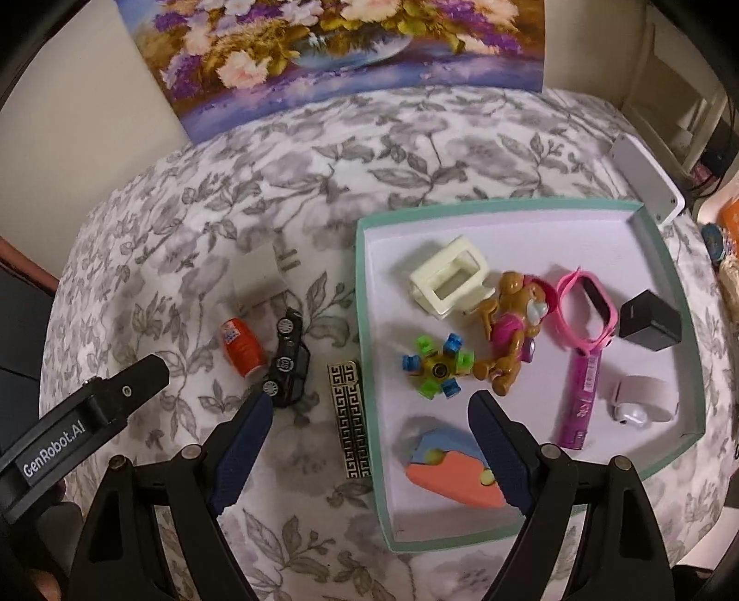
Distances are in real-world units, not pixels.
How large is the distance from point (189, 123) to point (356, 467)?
21.53 inches

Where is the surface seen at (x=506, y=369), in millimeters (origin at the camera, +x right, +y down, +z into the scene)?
(76, 37, 140)

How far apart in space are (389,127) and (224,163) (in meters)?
0.233

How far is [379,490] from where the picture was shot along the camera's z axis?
0.469 ft

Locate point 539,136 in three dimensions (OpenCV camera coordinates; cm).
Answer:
(19.6, -19.4, 24.5)

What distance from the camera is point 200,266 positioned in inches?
10.45

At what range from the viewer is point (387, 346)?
0.197 metres

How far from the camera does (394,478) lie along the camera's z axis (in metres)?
0.162

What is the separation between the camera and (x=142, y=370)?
0.330 feet

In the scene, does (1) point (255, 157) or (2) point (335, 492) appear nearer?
(2) point (335, 492)

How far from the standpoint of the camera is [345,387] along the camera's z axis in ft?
0.591

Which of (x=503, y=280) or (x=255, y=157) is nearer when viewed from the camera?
(x=503, y=280)

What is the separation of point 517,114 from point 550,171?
114 millimetres

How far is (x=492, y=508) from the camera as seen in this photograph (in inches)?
5.54

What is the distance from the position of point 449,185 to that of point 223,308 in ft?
0.784

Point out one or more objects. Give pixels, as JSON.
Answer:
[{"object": "tray", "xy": [655, 258]}]

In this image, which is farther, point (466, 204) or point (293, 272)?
point (293, 272)

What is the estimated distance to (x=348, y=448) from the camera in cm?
16.4
